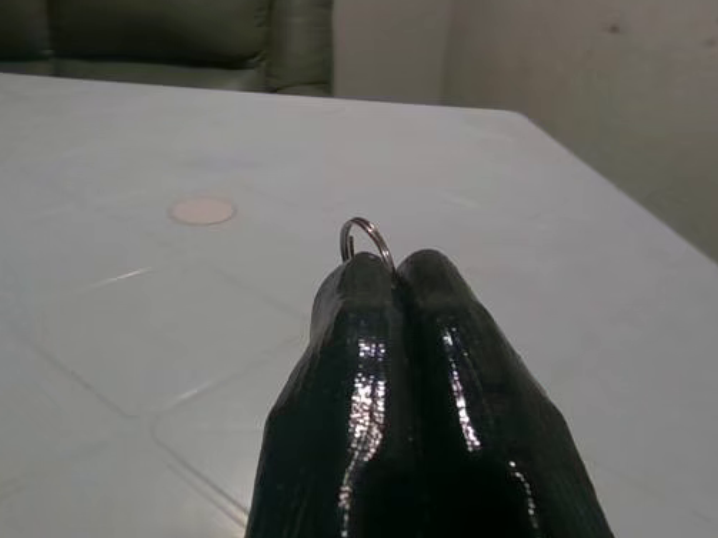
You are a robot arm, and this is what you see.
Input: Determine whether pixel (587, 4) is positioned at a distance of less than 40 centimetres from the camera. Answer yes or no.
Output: No.
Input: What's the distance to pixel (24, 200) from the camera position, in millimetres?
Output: 398 millimetres.
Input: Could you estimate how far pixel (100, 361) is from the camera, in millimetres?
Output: 262 millimetres.
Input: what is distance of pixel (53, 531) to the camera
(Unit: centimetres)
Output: 18.8 centimetres.
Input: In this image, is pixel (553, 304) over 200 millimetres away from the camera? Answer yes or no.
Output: Yes.
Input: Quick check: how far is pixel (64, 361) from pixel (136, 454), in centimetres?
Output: 6.9 centimetres.
